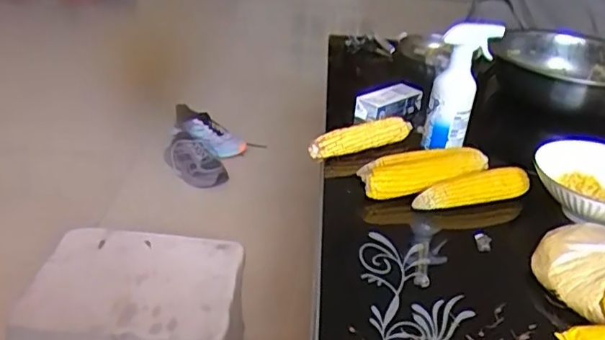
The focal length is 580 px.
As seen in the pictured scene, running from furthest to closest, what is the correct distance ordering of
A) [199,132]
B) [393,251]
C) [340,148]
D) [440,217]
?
[199,132] → [340,148] → [440,217] → [393,251]

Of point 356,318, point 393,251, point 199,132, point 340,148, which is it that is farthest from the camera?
point 199,132

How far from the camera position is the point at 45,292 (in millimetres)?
987

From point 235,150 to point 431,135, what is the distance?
997mm

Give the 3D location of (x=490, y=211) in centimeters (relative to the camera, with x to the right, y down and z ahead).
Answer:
(27.4, 6.0, 84.4)

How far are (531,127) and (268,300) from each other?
669 millimetres

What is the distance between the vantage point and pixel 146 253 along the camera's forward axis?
1026 millimetres

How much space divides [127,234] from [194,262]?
0.15m

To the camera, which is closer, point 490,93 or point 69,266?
point 69,266

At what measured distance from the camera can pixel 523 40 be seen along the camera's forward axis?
50.78 inches

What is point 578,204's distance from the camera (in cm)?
79.0

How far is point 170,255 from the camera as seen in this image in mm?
1020

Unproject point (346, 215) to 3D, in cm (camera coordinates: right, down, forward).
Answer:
(6.4, 6.5, 83.6)

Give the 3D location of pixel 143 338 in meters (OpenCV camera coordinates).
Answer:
(-0.243, 0.257, 0.887)

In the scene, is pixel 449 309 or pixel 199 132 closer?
pixel 449 309

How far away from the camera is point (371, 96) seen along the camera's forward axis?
1108 millimetres

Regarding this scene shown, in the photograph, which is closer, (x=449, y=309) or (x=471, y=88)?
(x=449, y=309)

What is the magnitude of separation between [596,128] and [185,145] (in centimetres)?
109.9

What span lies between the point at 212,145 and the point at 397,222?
40.90 inches

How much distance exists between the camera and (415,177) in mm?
824

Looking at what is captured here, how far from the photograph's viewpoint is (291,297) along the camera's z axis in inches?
49.37

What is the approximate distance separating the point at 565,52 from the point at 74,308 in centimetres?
115.4

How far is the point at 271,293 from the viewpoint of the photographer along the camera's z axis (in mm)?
1258
